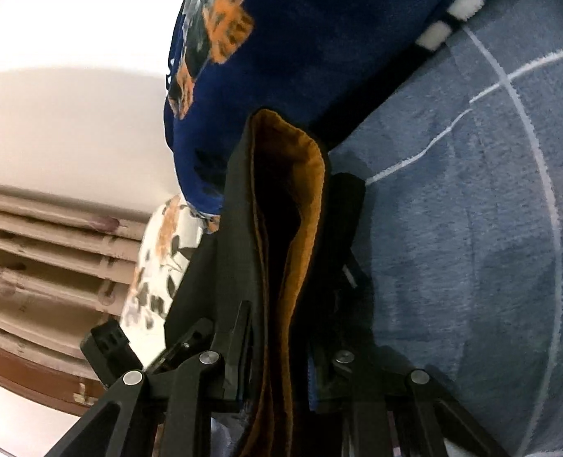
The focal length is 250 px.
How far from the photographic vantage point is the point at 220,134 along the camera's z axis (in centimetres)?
20.0

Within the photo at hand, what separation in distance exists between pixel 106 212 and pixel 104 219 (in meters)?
0.040

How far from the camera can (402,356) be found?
8.3 cm

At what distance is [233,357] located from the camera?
2.84 inches

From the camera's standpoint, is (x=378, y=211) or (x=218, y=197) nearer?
(x=378, y=211)

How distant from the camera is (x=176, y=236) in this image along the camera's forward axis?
0.577 m

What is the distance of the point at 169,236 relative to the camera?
0.605m

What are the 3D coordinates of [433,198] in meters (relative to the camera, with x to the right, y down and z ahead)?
(0.060, -0.013, 0.087)

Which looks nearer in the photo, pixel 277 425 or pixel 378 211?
pixel 277 425

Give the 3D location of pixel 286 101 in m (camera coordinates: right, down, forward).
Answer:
(0.004, -0.082, 0.149)

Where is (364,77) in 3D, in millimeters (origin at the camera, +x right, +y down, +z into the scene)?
(47, -85, 119)

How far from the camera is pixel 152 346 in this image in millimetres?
570

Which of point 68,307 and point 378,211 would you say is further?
point 68,307

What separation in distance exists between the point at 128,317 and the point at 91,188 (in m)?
0.498

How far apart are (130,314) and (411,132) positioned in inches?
33.06

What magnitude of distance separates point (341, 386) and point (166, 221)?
68.7cm

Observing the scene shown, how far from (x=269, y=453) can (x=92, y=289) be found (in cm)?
106.5

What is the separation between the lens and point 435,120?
0.088 metres

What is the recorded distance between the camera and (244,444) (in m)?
0.062

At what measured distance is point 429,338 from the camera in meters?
0.075

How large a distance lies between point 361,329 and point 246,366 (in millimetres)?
60

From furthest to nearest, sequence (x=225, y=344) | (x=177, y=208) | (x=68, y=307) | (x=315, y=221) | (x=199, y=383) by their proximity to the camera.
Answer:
(x=68, y=307), (x=177, y=208), (x=315, y=221), (x=225, y=344), (x=199, y=383)

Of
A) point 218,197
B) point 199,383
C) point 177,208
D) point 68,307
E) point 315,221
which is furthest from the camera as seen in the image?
point 68,307
